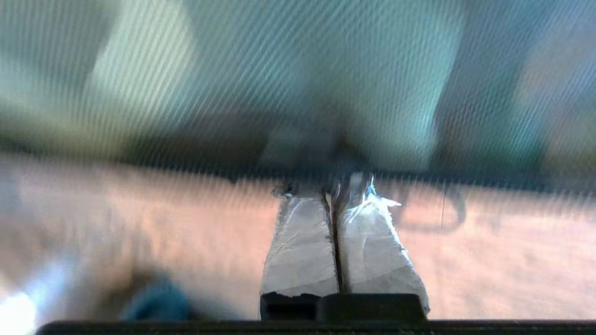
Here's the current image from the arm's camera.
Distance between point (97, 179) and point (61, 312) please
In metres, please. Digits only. 0.411
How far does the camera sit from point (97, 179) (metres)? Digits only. 0.368
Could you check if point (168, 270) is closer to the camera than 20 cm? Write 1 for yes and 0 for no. 0
